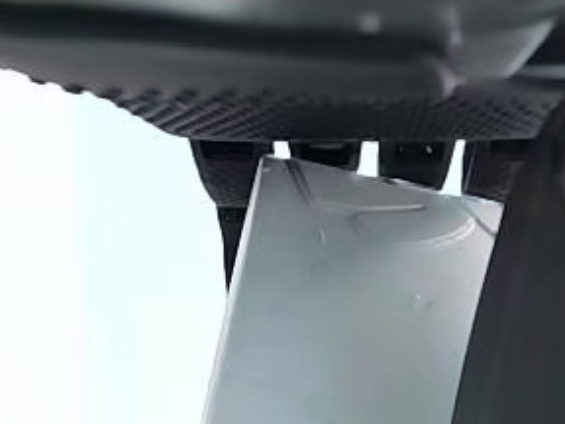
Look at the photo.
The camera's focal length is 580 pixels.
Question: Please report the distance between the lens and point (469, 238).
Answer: Approximately 90 mm.

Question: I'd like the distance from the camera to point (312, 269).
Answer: Approximately 92 mm.

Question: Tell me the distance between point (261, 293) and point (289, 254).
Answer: Approximately 8 mm.

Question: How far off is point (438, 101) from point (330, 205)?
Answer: Approximately 34 mm.

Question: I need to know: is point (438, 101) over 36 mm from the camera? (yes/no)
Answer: Yes.

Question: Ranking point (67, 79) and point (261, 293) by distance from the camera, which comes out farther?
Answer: Point (261, 293).

